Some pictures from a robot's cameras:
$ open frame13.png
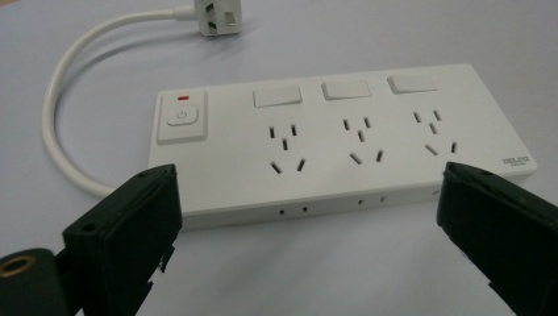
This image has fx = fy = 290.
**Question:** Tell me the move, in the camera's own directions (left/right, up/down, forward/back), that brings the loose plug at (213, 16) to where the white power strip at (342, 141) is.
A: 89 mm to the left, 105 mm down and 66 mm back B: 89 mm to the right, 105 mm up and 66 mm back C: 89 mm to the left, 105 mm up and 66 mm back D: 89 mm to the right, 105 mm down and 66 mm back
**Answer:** D

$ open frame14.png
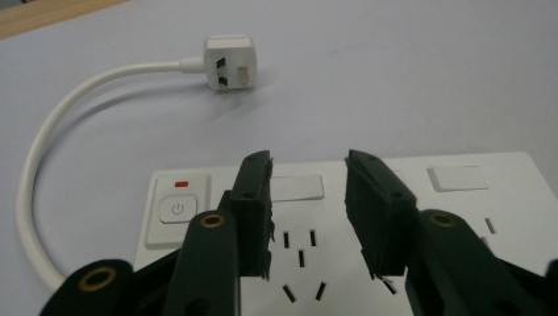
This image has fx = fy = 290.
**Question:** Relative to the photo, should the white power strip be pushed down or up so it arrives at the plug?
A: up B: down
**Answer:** A

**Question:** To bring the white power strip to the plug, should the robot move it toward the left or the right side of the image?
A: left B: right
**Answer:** A

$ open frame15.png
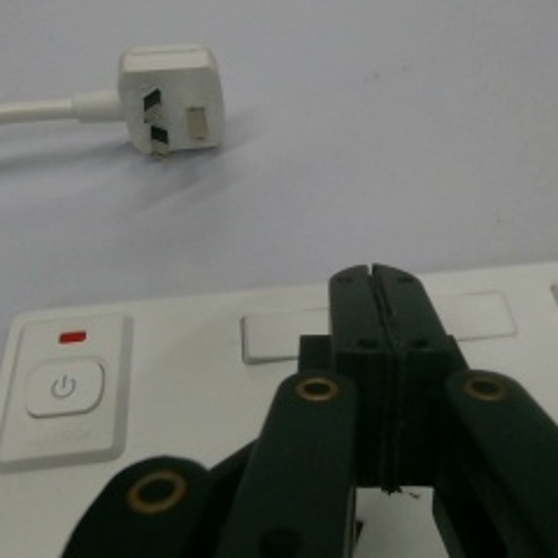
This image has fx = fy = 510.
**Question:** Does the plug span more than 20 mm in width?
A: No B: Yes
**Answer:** B

